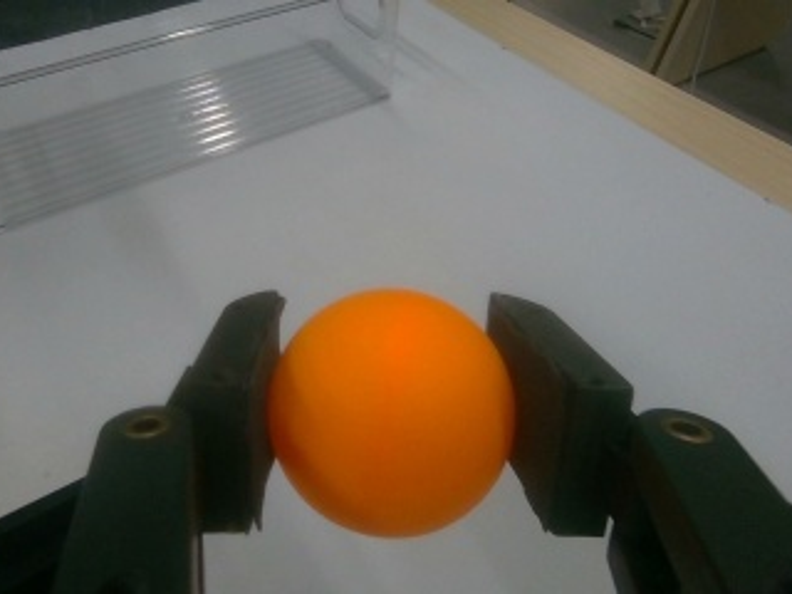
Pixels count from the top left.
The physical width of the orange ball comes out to 0.036 m.
